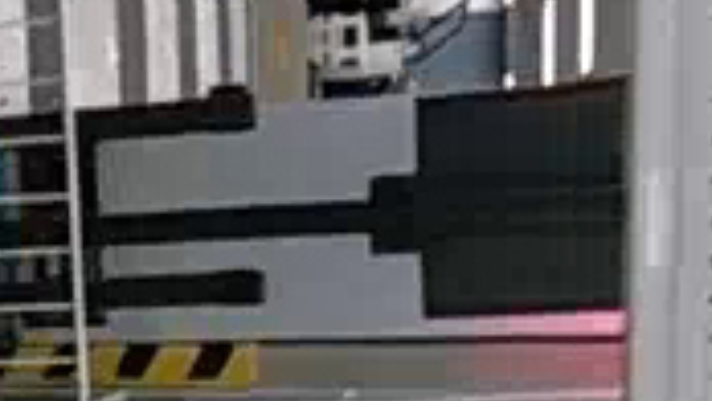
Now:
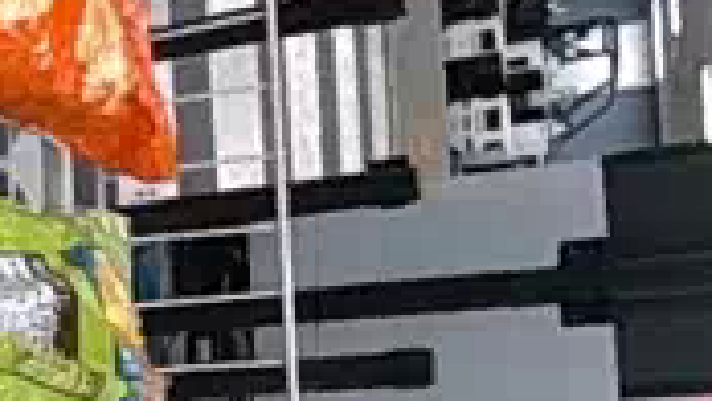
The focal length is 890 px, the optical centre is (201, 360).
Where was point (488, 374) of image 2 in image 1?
[311, 294]
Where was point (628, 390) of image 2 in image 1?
[432, 310]
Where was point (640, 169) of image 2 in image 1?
[448, 112]
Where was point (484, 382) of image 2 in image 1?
[307, 302]
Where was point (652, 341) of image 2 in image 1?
[454, 268]
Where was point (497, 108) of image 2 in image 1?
[355, 25]
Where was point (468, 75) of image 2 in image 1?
out of view
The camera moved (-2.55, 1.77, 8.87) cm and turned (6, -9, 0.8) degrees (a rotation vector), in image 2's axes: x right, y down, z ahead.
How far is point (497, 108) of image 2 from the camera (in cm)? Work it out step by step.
In image 1: (355, 25)
Lens distortion: small
Corrected for the turn = (355, 25) rotated by (-6, 9, -0.8) degrees = (492, 114)
Parallax in y = 114 - 108 = 6 px, too small to triangulate
Depth by eye ≈ 849.1 cm
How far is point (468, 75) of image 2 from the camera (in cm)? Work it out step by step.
In image 1: out of view, so can't triangulate
Depth by eye ≈ 856.9 cm
